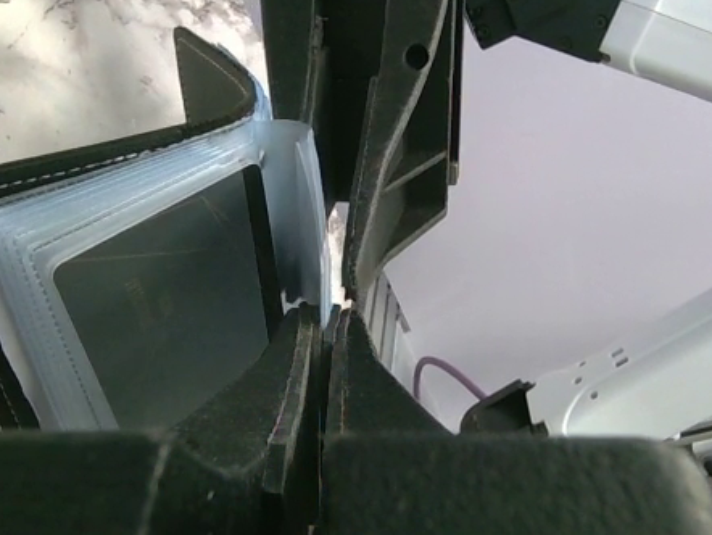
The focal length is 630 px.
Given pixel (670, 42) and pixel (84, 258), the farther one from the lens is pixel (670, 42).
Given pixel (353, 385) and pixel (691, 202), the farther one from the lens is pixel (691, 202).
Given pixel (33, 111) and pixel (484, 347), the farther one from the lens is pixel (484, 347).
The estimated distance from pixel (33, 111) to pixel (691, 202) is 23.9 inches.
